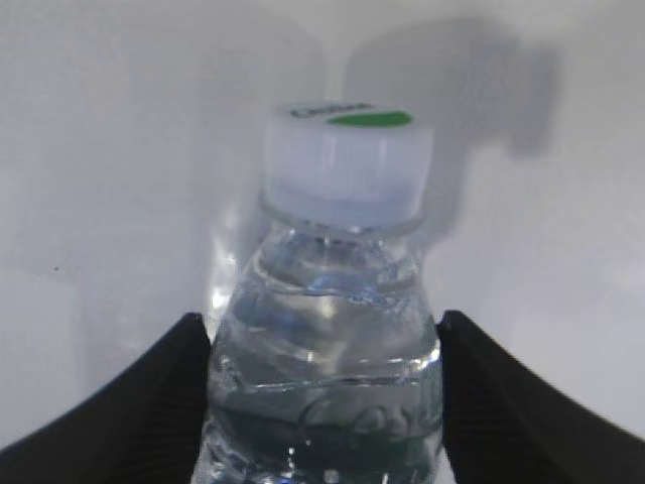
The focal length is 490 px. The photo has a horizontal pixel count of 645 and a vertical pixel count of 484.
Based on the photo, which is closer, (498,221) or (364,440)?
(364,440)

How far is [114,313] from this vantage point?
0.463 feet

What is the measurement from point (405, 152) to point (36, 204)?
0.310 ft

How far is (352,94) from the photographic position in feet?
0.396

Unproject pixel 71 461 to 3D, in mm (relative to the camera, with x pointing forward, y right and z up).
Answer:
(64, -33, -31)

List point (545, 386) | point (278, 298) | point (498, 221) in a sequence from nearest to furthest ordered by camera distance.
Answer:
point (545, 386), point (278, 298), point (498, 221)

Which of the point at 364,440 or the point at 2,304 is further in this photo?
the point at 2,304

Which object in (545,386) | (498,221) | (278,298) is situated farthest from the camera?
(498,221)

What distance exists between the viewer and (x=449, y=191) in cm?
13.3

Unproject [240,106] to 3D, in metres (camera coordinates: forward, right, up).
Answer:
(0.120, -0.020, 0.028)

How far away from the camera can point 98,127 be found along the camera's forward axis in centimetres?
12.0

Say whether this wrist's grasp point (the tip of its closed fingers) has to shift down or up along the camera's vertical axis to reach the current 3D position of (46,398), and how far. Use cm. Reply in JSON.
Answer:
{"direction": "down", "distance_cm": 2.8}

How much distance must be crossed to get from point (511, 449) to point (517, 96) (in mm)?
84

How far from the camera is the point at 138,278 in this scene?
137 mm

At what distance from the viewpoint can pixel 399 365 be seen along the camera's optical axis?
0.104 m

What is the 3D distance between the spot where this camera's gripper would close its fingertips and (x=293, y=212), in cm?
2.9

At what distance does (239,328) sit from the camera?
10.9 centimetres

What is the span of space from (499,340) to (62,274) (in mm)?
128

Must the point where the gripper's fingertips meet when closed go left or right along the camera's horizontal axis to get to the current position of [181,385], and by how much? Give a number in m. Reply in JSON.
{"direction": "left", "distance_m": 0.026}

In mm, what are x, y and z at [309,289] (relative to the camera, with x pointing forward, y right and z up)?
(110, -3, -15)

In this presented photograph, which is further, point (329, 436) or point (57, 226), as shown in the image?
point (57, 226)

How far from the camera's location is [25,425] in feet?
0.509

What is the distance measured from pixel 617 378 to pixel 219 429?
131 mm

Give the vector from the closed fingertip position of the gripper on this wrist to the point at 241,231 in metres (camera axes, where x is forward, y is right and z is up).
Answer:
(0.012, -0.021, 0.023)

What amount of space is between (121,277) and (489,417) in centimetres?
10.0

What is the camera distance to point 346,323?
0.105m
